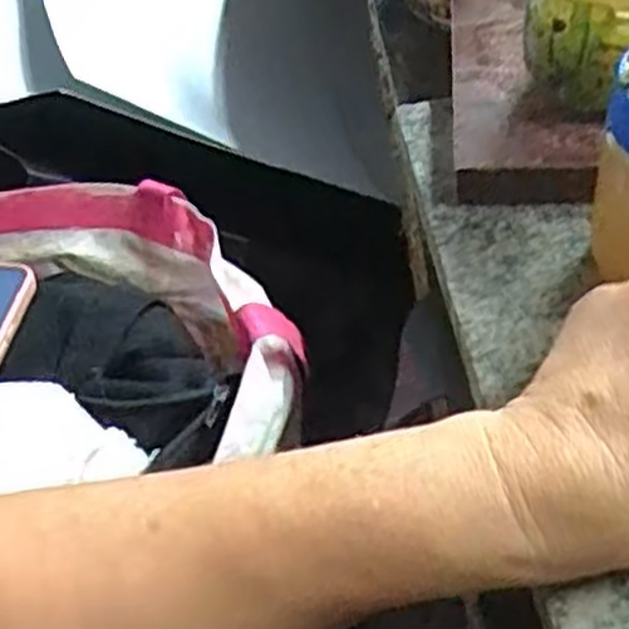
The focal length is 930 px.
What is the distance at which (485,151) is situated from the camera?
1.336 feet

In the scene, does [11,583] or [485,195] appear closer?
[11,583]

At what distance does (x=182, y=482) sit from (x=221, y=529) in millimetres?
28

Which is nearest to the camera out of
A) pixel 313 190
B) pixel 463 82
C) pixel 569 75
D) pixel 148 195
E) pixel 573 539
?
pixel 573 539

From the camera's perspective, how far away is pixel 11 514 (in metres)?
0.296

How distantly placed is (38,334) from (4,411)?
50 millimetres

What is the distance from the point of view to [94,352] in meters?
0.452

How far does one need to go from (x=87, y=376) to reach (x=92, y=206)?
0.138 m

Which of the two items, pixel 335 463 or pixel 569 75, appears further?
pixel 569 75

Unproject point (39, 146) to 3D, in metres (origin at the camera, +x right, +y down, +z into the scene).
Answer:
(-0.219, -0.134, 0.725)

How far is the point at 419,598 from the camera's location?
28.1 centimetres

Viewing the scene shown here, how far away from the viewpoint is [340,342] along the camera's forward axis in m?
0.811

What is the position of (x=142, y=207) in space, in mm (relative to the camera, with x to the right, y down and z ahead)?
(-99, -62, 530)

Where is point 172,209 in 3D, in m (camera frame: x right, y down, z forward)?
(-0.080, -0.060, 0.520)

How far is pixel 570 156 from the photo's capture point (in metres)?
0.401

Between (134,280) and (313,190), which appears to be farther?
(313,190)

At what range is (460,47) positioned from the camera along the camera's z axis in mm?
474

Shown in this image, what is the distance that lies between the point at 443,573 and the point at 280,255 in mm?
485

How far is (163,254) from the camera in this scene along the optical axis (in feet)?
1.761

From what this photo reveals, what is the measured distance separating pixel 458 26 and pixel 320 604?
33.0cm

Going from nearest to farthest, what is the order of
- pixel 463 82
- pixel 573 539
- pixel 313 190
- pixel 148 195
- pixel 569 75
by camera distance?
pixel 573 539 < pixel 569 75 < pixel 463 82 < pixel 148 195 < pixel 313 190

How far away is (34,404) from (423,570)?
234 millimetres

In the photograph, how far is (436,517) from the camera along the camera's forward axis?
269mm
